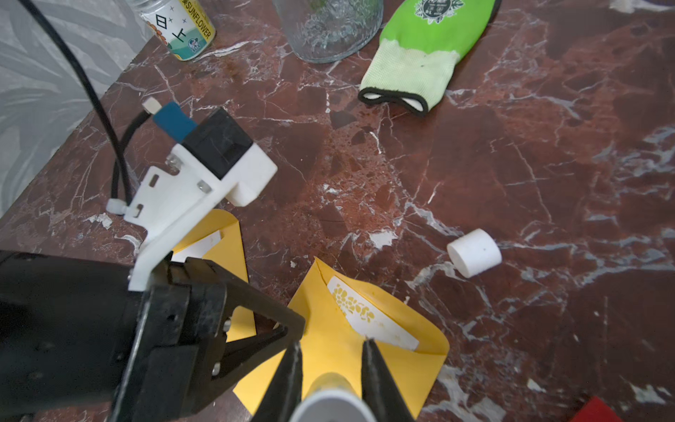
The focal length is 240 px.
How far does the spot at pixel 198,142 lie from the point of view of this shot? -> approximately 121 mm
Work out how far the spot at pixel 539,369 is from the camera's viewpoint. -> approximately 143 mm
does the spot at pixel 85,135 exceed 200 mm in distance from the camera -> yes
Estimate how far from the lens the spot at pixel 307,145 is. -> approximately 252 mm
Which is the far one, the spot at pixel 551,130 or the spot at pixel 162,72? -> the spot at pixel 162,72
